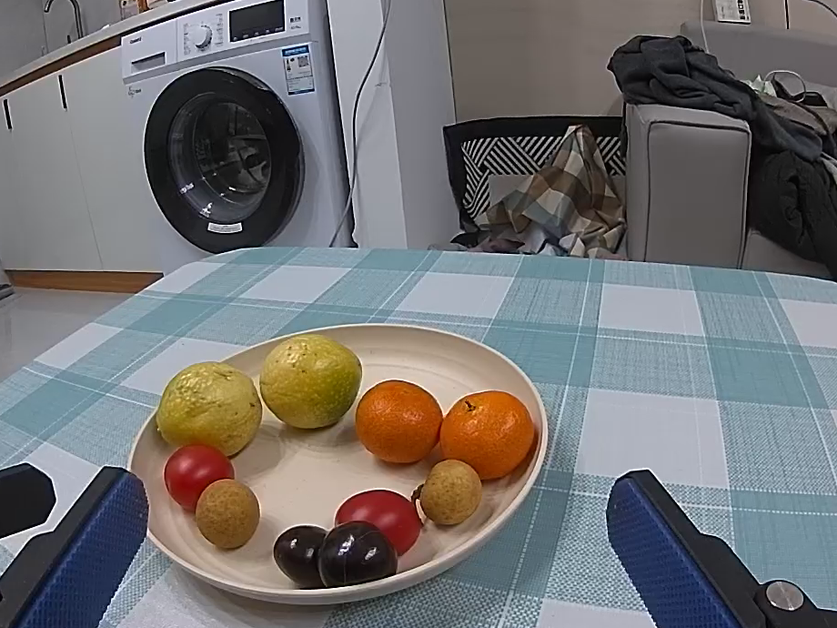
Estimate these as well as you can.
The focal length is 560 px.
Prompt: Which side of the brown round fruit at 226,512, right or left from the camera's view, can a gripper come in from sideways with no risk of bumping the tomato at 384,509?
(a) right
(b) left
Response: (b) left

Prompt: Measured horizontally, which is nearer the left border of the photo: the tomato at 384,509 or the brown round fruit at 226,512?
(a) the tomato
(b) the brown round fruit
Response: (b) the brown round fruit

